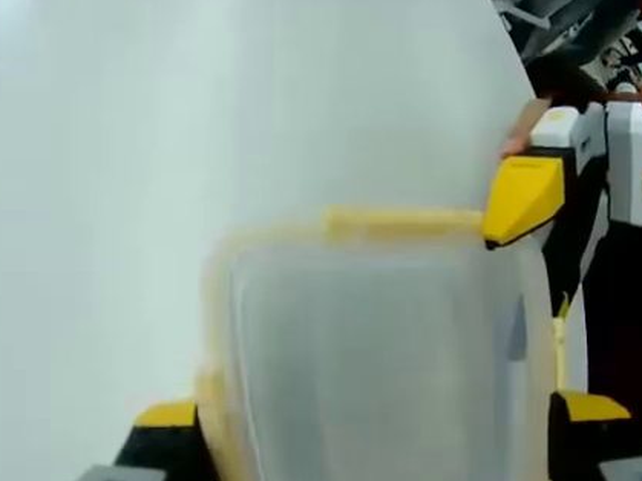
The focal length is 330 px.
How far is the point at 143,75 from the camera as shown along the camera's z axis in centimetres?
18.1

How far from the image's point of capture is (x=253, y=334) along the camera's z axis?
0.522 ft

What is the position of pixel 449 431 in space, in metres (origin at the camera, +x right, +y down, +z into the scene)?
(0.074, 0.118, 0.161)

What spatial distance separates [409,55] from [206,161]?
0.179 m

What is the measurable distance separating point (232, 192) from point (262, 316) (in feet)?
0.227

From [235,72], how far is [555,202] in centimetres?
20.2

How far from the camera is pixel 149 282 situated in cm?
15.6

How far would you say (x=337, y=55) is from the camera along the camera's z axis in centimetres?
21.1

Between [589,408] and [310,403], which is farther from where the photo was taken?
[310,403]

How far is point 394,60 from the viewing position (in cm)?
22.1

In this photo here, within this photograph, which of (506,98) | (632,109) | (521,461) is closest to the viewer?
(632,109)

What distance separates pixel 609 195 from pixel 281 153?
201mm

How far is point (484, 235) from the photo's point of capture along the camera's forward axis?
9.6cm

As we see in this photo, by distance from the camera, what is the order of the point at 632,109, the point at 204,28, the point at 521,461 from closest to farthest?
the point at 632,109, the point at 521,461, the point at 204,28

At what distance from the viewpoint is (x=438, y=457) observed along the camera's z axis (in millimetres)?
155

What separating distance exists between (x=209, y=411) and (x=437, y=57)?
28.7 cm

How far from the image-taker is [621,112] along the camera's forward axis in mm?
109

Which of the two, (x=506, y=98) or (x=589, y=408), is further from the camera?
(x=506, y=98)

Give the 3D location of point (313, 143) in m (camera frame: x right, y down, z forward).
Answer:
(-0.006, -0.059, 0.190)

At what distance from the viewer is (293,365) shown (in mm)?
158

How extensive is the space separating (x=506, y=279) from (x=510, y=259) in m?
0.016

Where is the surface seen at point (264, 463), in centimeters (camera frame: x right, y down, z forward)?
(-3.6, 11.8, 14.2)

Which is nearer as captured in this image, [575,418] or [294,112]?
[575,418]
